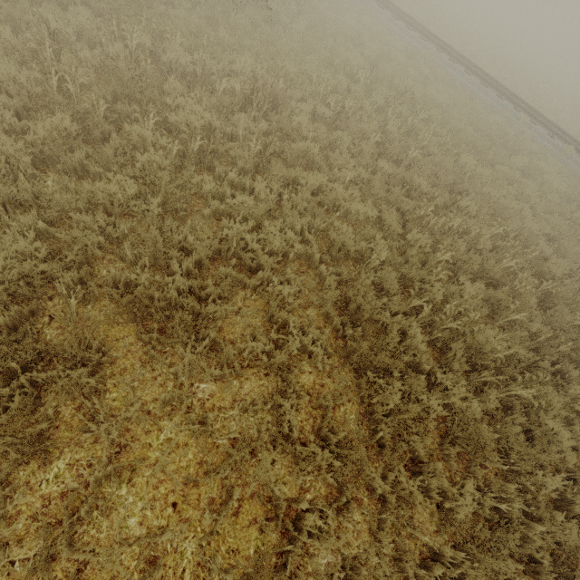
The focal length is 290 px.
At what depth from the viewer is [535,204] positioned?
9.93m

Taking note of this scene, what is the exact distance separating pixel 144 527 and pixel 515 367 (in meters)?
6.00

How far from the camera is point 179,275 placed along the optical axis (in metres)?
3.82

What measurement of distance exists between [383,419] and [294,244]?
2.93m

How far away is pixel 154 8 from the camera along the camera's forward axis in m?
7.42

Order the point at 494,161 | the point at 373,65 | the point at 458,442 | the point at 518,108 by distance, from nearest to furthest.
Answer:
1. the point at 458,442
2. the point at 494,161
3. the point at 373,65
4. the point at 518,108

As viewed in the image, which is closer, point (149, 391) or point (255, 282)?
point (149, 391)

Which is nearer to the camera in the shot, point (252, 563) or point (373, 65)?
point (252, 563)

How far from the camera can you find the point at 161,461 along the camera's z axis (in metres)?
2.83

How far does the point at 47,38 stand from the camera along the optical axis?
4840 millimetres

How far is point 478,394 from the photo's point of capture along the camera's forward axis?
4.81 m

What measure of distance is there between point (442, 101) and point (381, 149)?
23.0 feet

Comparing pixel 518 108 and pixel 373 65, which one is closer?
pixel 373 65

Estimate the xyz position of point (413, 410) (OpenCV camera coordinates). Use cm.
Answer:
(155, 152, 363)

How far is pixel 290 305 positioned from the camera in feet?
13.8

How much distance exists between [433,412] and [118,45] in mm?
8626

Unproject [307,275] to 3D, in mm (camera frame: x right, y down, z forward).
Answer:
(305, -243, 5012)

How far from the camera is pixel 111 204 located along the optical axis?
4.45 m

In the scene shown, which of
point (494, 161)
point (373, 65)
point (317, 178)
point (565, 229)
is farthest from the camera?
point (373, 65)

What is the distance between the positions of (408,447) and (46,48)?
28.0 feet

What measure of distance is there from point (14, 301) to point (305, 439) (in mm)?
3800

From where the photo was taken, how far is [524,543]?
366cm
